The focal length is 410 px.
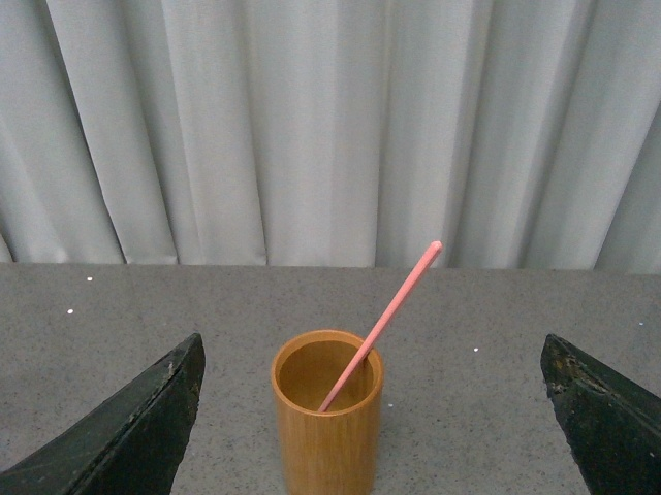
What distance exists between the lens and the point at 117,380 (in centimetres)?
44.9

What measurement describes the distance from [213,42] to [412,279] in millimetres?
378

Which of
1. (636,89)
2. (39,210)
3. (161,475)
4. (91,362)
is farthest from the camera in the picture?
(39,210)

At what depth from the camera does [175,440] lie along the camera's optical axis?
0.278ft

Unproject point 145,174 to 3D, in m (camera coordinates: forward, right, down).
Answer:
(0.566, -0.257, -0.108)

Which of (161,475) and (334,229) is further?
(334,229)

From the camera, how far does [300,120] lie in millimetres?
540

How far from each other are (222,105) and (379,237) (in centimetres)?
30.3

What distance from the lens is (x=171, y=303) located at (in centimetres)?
56.1

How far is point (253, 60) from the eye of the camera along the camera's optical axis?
51.8 centimetres

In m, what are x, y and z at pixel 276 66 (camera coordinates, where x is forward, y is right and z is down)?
(0.517, -0.069, -0.235)

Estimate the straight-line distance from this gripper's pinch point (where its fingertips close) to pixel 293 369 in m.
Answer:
0.231

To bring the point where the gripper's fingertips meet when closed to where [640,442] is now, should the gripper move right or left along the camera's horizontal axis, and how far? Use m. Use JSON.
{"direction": "right", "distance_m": 0.046}

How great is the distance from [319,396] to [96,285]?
0.425 metres

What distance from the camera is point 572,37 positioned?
491mm

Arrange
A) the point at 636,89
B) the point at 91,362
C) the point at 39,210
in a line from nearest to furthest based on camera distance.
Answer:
1. the point at 91,362
2. the point at 636,89
3. the point at 39,210

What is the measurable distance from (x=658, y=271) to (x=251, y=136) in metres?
0.661

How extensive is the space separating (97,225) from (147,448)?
0.624 metres

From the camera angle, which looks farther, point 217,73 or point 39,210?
point 39,210

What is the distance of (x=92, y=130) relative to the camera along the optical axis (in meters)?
0.518

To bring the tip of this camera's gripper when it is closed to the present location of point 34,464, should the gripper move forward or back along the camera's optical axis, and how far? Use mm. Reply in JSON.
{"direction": "back", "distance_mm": 39}

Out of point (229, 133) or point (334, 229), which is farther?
point (334, 229)

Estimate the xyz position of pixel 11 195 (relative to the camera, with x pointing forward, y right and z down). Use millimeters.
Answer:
(609, -478, -86)

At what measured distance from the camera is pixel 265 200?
615mm

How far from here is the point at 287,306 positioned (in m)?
0.556

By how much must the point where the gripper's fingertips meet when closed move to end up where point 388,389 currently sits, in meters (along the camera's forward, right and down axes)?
(0.337, 0.054, 0.123)

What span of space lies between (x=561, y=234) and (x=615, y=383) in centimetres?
66.3
